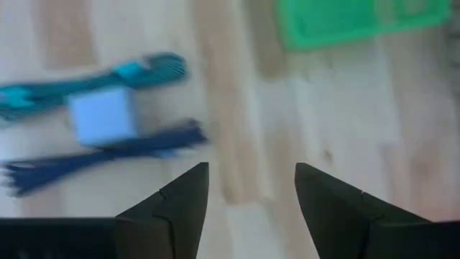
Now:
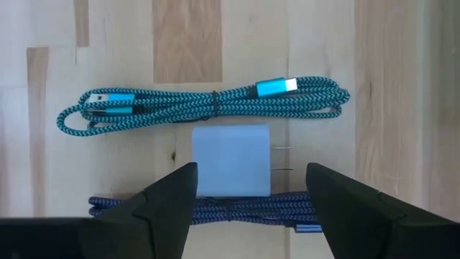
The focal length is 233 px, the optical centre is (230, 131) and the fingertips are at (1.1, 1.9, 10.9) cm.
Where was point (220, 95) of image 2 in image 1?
[96, 79]
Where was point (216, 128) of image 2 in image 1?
[91, 96]
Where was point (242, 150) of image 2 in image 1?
[110, 106]
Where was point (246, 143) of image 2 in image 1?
[112, 102]
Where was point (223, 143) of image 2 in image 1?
[97, 105]
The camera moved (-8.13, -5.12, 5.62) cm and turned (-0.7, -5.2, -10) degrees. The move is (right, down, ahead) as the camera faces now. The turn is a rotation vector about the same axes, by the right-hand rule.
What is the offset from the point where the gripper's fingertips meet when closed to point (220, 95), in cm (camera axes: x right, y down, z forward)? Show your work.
Match in image 1: (96, 79)
Lens distortion: small
Corrected for the turn = (96, 79) rotated by (0.7, 5.2, 10) degrees = (133, 59)
Disparity in x = 133 - 220 = -87 px
Pixels from centre = 133 - 230 = -97 px
Depth = (focal length · move right - pixels from centre · move ahead) / disparity = (233 · (-8.13) - (-97) · 5.62) / (-87) = (-1894.29 - (-545.14)) / (-87) = -1349.15 / (-87) = 15.5 cm
Right of the camera = (x - centre x) · depth / focal length = (220 - 230) · 15.5 / 233 = -0.7 cm
Down from the camera = (y - centre y) · depth / focal length = (95 - 131) · 15.5 / 233 = -2.4 cm
From the fingertips = (right, down, depth) - fingertips = (-0.7, -2.4, 15.5) - (1.1, 1.9, 10.9) = (-1.8, -4.3, 4.6) cm
If I closed now, would that point be between the fingertips? no
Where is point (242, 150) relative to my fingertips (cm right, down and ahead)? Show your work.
Match in image 1: (110, 106)
Lens distortion: small
Corrected for the turn = (110, 106) rotated by (0.7, 5.2, 10) degrees = (141, 86)
Disparity in x = 141 - 242 = -101 px
Pixels from centre = 141 - 230 = -89 px
Depth = (focal length · move right - pixels from centre · move ahead) / disparity = (233 · (-8.13) - (-89) · 5.62) / (-101) = (-1894.29 - (-500.18)) / (-101) = -1394.11 / (-101) = 13.8 cm
Right of the camera = (x - centre x) · depth / focal length = (242 - 230) · 13.8 / 233 = 0.7 cm
Down from the camera = (y - centre y) · depth / focal length = (150 - 131) · 13.8 / 233 = 1.1 cm
From the fingertips = (right, down, depth) - fingertips = (0.7, 1.1, 13.8) - (1.1, 1.9, 10.9) = (-0.4, -0.8, 2.9) cm
If I closed now, would that point be between the fingertips? no
